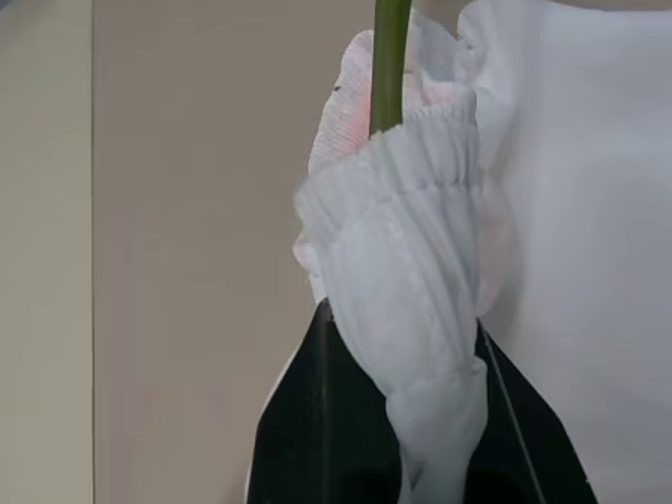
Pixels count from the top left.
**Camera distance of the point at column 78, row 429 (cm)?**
Estimated at 31.3 cm.

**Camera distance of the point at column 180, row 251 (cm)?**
Estimated at 33.2 cm.

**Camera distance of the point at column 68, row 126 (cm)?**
Estimated at 47.3 cm.

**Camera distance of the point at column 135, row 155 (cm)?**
Estimated at 40.3 cm.

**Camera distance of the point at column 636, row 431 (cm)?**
Estimated at 17.1 cm.

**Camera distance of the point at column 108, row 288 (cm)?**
Estimated at 35.3 cm.

